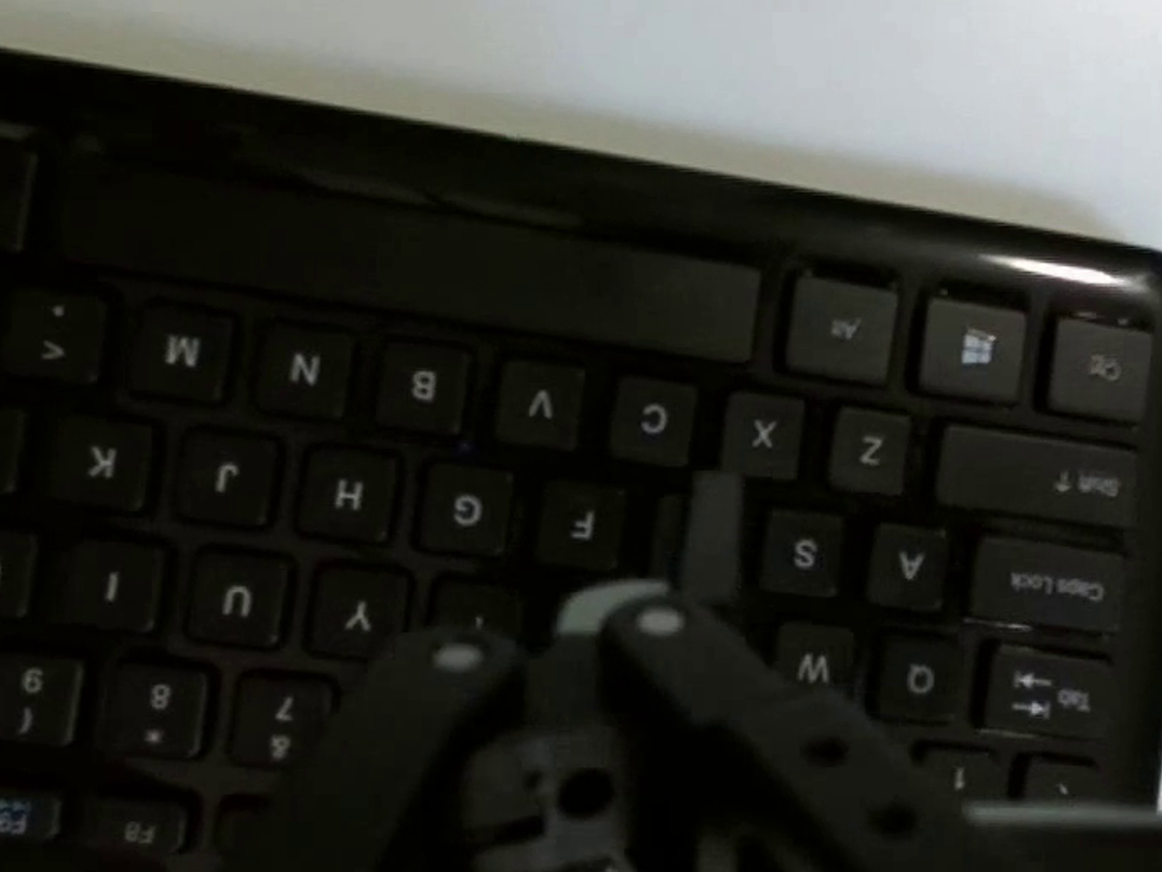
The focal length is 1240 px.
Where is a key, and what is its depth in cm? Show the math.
Position in the image: (913, 569)
Edges: (902, 610), (913, 526)
Size in pixels = √((913 − 902)² + (610 − 526)²) = 85 px
Actual size ≈ 1.5 cm
Depth = focal length × actual size / size in pixels = 1240 × 1.5 / 85 = 21.9 cm
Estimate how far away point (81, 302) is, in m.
0.196
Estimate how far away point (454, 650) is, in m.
0.114
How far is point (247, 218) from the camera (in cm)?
20.0
